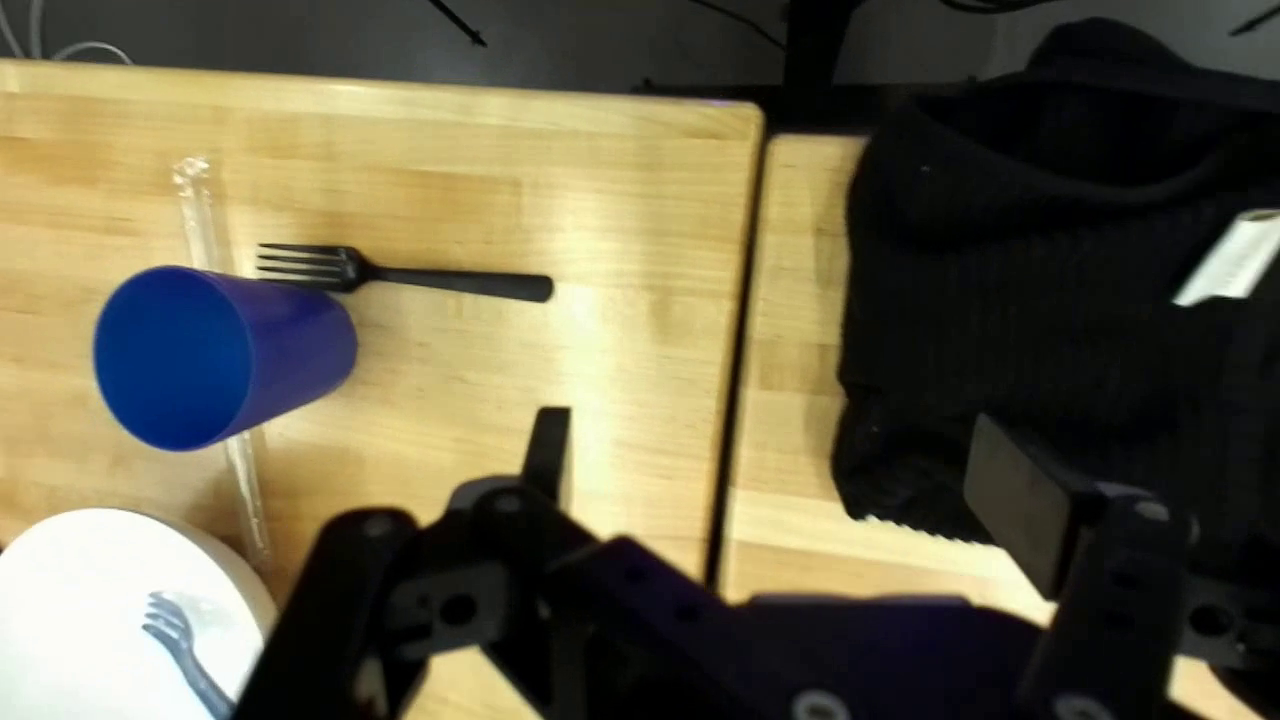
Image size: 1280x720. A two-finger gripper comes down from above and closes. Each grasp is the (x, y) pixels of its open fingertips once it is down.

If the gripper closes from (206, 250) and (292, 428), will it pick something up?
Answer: Yes

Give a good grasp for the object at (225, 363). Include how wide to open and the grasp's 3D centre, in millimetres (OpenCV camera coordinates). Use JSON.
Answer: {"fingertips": [[248, 247], [282, 443]], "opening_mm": 90, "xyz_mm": [-172, -7, 334]}

